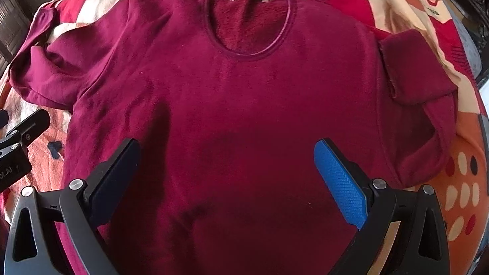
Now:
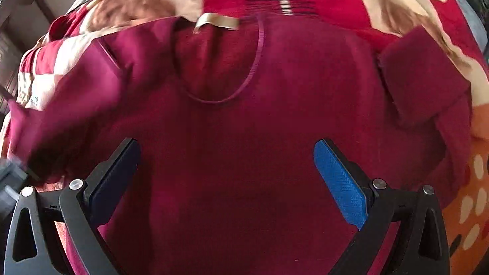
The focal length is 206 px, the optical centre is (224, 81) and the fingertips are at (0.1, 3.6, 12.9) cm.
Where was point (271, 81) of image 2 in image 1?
[294, 44]
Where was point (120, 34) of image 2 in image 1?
out of view
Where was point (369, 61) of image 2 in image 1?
[373, 45]
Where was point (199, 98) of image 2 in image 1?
[231, 49]
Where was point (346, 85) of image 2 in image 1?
[352, 59]
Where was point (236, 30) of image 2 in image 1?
[267, 3]
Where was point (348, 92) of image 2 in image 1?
[355, 63]
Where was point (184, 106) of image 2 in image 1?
[215, 55]
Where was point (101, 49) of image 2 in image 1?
[136, 1]
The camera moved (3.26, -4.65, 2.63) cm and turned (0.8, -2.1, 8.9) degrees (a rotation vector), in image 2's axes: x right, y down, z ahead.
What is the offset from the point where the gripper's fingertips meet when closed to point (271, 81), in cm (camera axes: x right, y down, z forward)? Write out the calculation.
Same point in image 1: (294, 44)
Lens distortion: small
Without the rotation = (294, 44) rotated by (-0.8, 2.1, -8.9) degrees = (296, 35)
Disparity in y = 35 - 81 = -46 px
Pixels from centre = 35 - 81 = -46 px
Depth = (focal length * move down - pixels from centre * move ahead) / disparity = (206 * (-4.65) - (-46) * 2.63) / (-46) = (-957.9 - (-120.98)) / (-46) = -836.92 / (-46) = 18.2 cm
Right of the camera = (x - centre x) * depth / focal length = (271 - 224) * 18.2 / 206 = 4.2 cm
Down from the camera = (y - centre y) * depth / focal length = (81 - 81) * 18.2 / 206 = 0.0 cm
From the fingertips = (right, down, depth) - fingertips = (4.2, 0.0, 18.2) - (0.1, 3.6, 12.9) = (4.1, -3.6, 5.3) cm
Between the fingers? no
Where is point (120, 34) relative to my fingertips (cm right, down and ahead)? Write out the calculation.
Same point in image 1: out of view, so can't triangulate
Estimated depth ≈ 22.8 cm
Right of the camera ≈ -12.9 cm
Down from the camera ≈ -5.8 cm
From the fingertips = (right, down, depth) - fingertips = (-12.9, -5.8, 22.8) - (0.1, 3.6, 12.9) = (-13.0, -9.4, 9.9) cm
Between the fingers? no
